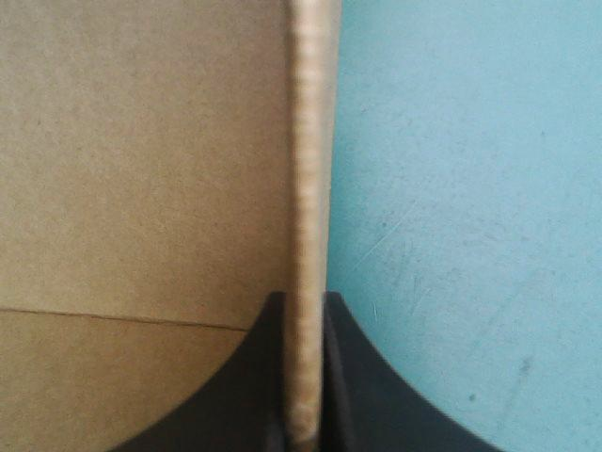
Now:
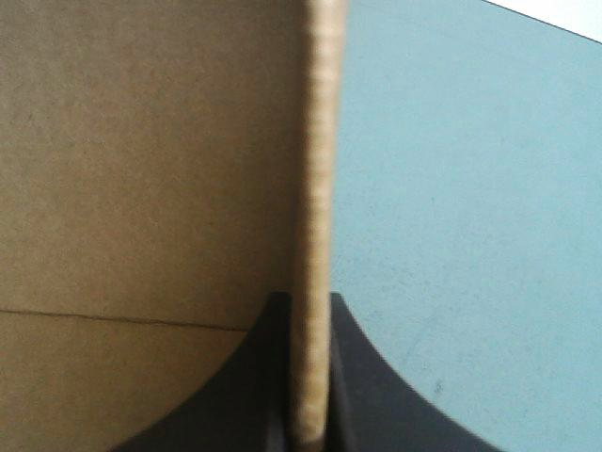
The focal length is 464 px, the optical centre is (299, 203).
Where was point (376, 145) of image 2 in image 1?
[473, 64]
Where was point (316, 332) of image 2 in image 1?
moved
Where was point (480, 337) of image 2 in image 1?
[589, 311]
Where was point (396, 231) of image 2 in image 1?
[489, 173]
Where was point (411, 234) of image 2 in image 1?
[509, 179]
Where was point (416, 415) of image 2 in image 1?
on the gripper
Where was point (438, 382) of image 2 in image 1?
[526, 359]
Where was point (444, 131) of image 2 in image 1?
[569, 44]
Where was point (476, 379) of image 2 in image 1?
[577, 360]
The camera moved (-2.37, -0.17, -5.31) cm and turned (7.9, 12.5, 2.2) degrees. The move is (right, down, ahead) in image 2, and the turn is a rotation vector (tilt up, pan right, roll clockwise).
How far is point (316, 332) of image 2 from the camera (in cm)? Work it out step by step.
Match in image 1: it moved, so can't triangulate
Depth ≈ 8.4 cm
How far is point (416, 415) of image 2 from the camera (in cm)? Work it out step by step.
Match in image 1: it moves with the camera, so can't triangulate
Depth ≈ 6.9 cm
